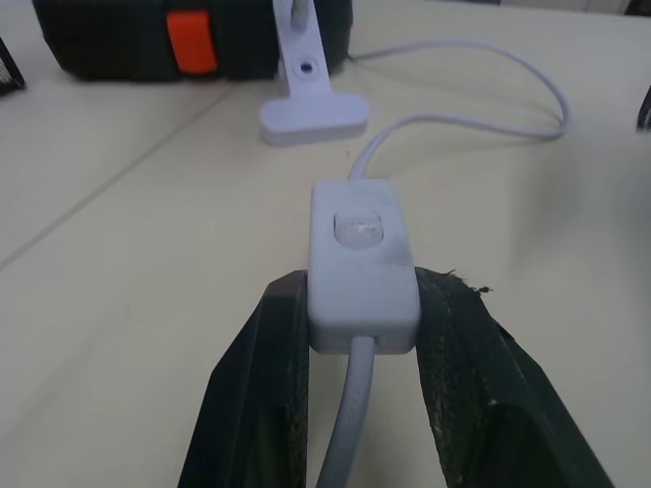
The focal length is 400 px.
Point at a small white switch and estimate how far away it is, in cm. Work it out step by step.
Pixel: (358, 228)
Opposite edges: (335, 229), (382, 229)
Size in pixels = 382 - 335 = 47 px
True size ~ 1.2 cm
Depth = focal length * true size / size in pixels = 400 * 1.2 / 47 = 10.2 cm
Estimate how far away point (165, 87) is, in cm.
34.3
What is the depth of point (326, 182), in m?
0.11
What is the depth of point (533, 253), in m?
0.19
